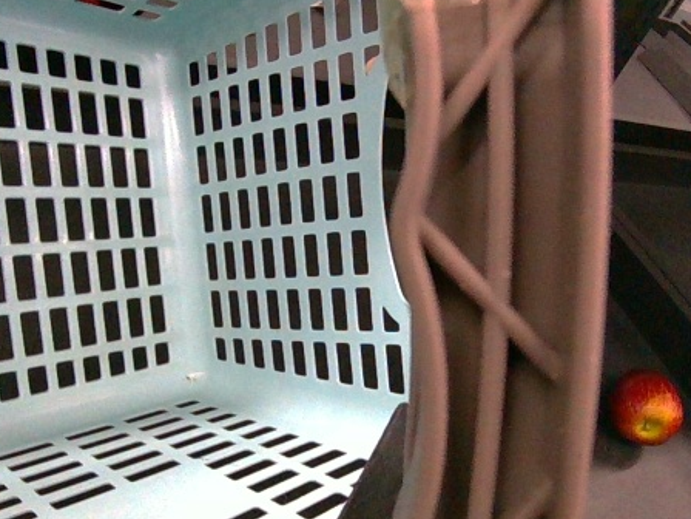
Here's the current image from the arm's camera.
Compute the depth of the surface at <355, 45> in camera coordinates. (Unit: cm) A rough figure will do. 28 cm
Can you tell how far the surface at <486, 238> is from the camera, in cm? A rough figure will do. 7 cm
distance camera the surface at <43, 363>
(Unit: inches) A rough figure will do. 12 in
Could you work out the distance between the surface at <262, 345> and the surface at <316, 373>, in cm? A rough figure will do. 4 cm
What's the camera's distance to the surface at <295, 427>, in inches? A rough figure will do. 12 in
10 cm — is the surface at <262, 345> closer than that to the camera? no
